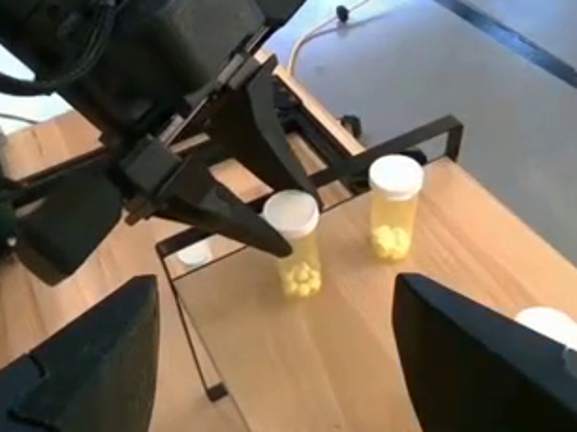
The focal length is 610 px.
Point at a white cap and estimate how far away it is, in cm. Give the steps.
Position in the image: (397, 175)
Edges: (369, 177), (421, 177)
Span in the image = 421 - 369 = 52 px
Actual span ≈ 2.6 cm
Distance = focal length · actual span / span in the image = 610 · 2.6 / 52 = 30.5 cm
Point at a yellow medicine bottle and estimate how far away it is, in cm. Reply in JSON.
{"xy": [294, 211], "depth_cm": 30.4}
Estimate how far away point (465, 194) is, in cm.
37.1
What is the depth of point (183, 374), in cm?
47.5
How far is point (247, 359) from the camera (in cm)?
31.4
